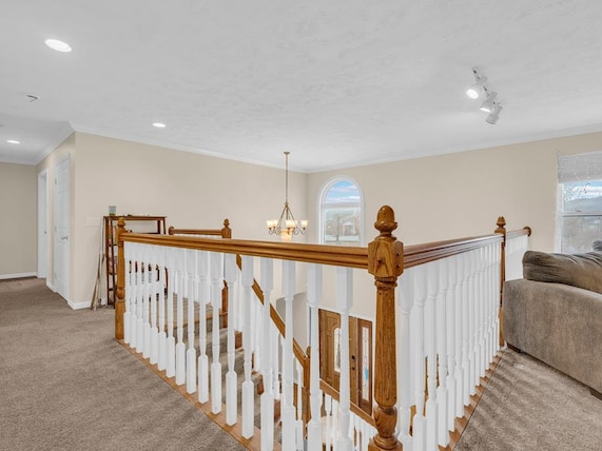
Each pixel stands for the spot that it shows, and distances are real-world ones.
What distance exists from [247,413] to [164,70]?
2.53 metres

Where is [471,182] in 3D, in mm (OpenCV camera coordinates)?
(2584, -649, 4957)

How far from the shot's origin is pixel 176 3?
1.82 m

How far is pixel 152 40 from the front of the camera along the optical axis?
2.17 meters

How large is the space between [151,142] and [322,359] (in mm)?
5036

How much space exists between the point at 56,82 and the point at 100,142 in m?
1.40

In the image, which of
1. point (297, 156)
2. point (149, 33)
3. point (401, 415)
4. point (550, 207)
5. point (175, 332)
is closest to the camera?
point (401, 415)

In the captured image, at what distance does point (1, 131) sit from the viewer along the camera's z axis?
4159 mm

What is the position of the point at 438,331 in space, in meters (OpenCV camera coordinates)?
(0.61, 0.47, 1.46)

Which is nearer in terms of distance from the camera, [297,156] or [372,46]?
[372,46]

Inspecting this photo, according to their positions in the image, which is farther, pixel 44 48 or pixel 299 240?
pixel 299 240

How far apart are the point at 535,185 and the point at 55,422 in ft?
17.8

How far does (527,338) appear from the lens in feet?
7.27

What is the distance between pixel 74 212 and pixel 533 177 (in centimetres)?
596

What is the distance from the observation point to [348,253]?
3.34 ft

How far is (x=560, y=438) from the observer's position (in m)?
1.44

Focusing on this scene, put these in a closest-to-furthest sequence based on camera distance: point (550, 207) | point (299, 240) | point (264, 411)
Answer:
point (264, 411), point (550, 207), point (299, 240)

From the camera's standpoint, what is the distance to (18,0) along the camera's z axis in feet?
5.82

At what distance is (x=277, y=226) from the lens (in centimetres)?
528

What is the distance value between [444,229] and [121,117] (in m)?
4.81

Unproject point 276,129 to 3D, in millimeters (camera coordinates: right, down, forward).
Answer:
(-316, -1243, 4150)

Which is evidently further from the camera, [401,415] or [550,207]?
[550,207]

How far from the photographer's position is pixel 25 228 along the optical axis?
6075 mm
